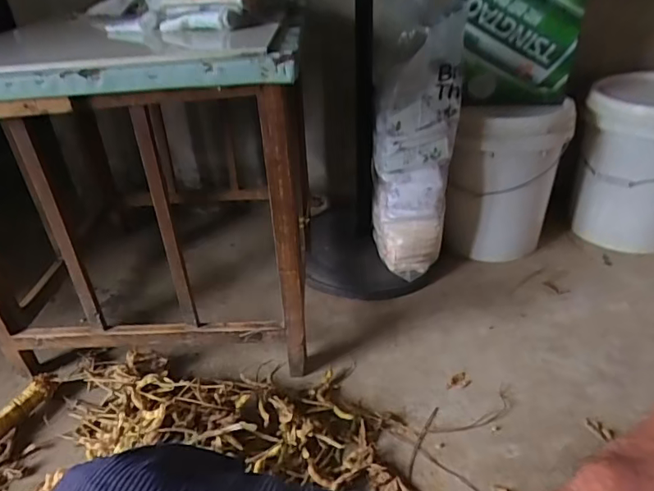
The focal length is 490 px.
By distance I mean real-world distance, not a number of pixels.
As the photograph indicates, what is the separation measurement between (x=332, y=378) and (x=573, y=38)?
916mm

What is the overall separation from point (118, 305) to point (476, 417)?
850 mm

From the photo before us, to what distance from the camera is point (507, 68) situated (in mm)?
1203

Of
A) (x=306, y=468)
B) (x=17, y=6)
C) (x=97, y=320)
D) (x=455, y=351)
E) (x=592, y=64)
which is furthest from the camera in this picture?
(x=17, y=6)

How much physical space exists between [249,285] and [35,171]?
23.12 inches

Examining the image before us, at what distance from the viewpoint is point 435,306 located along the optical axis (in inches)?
46.21

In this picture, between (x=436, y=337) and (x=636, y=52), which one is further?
(x=636, y=52)

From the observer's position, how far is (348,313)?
115.5cm

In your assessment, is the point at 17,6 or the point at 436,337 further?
the point at 17,6

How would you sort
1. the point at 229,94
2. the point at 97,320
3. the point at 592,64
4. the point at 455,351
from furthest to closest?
1. the point at 592,64
2. the point at 455,351
3. the point at 97,320
4. the point at 229,94

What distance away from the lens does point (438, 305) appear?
1177 mm

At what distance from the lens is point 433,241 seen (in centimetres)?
119.7

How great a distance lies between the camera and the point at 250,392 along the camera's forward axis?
0.908 meters

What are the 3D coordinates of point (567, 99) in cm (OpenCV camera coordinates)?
(54.3, -33.3, 115.7)

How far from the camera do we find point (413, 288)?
3.978 feet

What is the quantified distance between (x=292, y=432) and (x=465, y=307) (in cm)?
54.2

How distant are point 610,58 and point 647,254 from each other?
1.634 feet

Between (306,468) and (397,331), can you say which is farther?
(397,331)

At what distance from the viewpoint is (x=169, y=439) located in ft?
2.562

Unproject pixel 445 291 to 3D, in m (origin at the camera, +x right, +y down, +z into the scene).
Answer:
(0.282, 0.110, 1.217)

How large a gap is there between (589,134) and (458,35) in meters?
0.479

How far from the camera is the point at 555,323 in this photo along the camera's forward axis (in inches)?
43.23

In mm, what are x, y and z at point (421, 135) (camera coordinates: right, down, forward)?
(199, -237, 1063)
